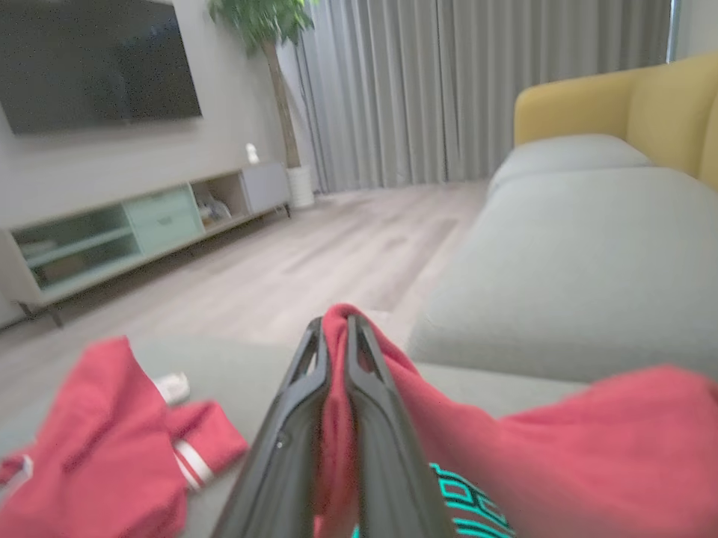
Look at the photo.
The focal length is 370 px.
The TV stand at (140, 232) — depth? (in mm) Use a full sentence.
Measured from the camera, the TV stand at (140, 232) is 1945 mm away.
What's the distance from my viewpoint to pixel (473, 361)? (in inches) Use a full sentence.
Relative to the camera, pixel (473, 361) sits at a depth of 20 in.
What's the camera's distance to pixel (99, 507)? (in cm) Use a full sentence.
Along the camera's viewing axis, pixel (99, 507) is 22 cm out.
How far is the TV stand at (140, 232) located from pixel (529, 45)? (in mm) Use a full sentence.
The TV stand at (140, 232) and pixel (529, 45) are 3044 mm apart.
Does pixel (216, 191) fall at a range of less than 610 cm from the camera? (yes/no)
Yes
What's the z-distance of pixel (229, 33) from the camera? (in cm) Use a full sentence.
The distance from the camera to pixel (229, 33) is 295 cm.
